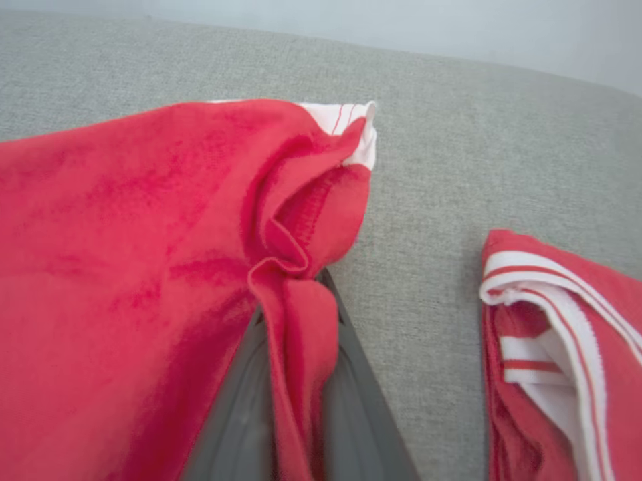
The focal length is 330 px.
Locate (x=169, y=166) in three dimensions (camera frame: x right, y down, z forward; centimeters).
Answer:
(-6.6, -3.2, 13.9)

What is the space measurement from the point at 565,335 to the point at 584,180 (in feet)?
0.444

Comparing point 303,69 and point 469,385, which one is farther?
point 303,69

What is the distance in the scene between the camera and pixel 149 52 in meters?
0.216

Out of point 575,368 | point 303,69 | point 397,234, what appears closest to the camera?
point 575,368

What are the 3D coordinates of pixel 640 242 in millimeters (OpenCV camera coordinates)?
(175, 1, 178)

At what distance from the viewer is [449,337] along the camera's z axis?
0.449ft

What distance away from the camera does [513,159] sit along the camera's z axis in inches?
7.80

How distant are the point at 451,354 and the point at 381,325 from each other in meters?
0.031

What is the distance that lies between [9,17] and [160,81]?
0.513 ft

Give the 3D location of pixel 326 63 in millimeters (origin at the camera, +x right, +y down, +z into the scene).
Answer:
(3, -120, 228)

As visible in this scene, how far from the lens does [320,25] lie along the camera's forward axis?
386 mm

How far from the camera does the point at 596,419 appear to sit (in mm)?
98

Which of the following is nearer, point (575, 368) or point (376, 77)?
point (575, 368)

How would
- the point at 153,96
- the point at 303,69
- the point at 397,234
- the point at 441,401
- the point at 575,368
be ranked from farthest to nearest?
the point at 303,69
the point at 153,96
the point at 397,234
the point at 441,401
the point at 575,368

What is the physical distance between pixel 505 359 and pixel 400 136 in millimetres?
131

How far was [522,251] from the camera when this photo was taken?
12.6 cm

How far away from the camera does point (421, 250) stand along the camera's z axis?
156 millimetres

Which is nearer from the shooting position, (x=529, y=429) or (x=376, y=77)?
(x=529, y=429)

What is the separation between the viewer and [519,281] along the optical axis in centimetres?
11.8

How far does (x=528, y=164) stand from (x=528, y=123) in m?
0.040

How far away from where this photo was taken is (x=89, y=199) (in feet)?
0.443

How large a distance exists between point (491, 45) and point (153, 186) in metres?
0.418
